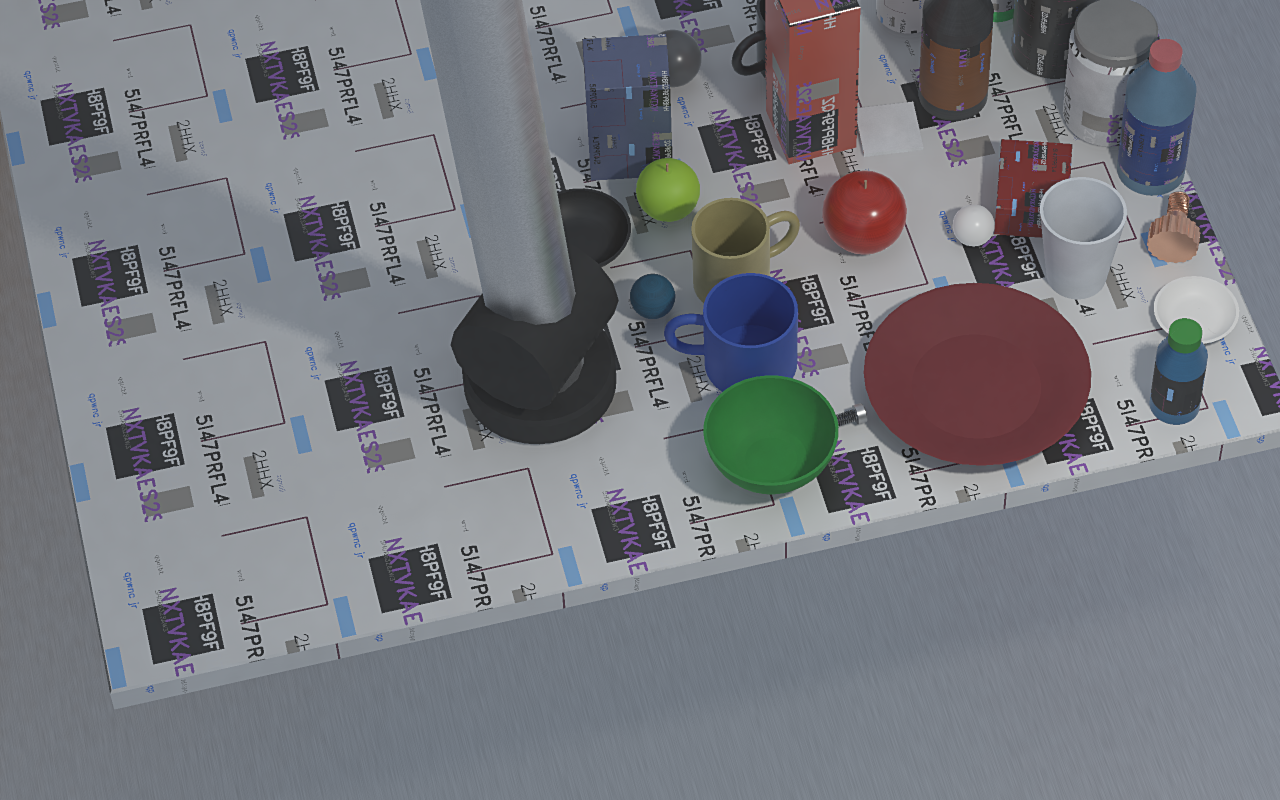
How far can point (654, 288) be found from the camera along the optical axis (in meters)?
3.419

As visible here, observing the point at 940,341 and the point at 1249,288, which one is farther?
the point at 1249,288

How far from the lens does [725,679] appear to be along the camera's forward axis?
3944mm

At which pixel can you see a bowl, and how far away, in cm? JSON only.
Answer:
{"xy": [771, 434], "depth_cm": 336.2}

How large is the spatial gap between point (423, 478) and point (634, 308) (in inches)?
10.34

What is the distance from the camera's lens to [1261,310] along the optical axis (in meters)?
4.215

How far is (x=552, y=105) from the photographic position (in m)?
3.610

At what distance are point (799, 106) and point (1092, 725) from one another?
0.816 meters

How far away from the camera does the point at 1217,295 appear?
3435 millimetres

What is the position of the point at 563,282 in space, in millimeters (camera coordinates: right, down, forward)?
(-68, -104, 3256)

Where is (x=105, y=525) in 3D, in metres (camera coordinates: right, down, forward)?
(-0.486, 0.114, 3.330)

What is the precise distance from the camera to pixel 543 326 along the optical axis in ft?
10.737

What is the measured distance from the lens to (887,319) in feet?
11.190

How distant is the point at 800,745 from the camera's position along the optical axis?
12.773 ft

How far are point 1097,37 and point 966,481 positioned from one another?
0.460 meters

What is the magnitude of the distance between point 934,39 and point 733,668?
0.799m

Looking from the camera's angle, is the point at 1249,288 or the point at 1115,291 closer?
the point at 1115,291

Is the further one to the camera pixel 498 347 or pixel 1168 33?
pixel 1168 33

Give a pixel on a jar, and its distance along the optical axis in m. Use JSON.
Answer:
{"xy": [1104, 66], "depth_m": 3.467}
